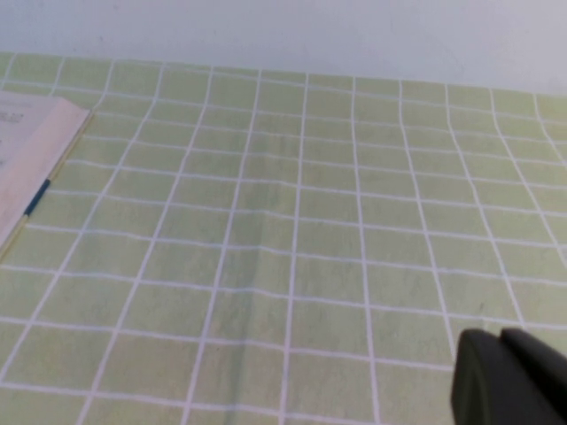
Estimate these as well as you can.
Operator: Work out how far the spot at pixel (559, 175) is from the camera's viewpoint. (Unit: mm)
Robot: 477mm
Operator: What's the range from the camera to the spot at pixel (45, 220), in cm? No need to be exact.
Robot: 38cm
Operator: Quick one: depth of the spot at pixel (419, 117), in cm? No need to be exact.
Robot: 53cm
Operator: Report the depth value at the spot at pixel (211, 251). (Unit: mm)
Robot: 367mm
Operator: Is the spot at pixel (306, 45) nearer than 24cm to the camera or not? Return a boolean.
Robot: false
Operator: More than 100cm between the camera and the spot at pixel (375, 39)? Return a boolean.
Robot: false
